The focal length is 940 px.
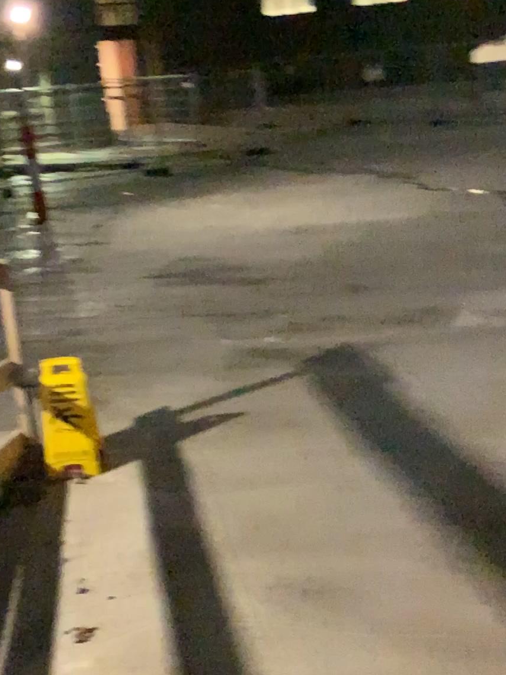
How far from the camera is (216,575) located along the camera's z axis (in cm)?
396

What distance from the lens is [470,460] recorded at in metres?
4.78

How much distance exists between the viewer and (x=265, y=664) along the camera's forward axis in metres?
3.36

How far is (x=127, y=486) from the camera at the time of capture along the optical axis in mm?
4807

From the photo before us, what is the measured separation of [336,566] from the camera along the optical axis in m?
3.94
